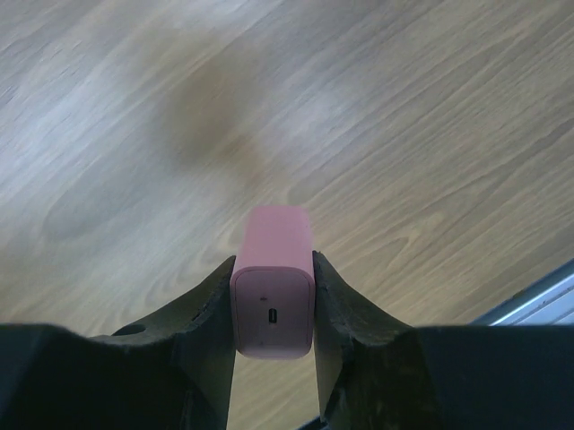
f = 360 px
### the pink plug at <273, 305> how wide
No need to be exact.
26 millimetres

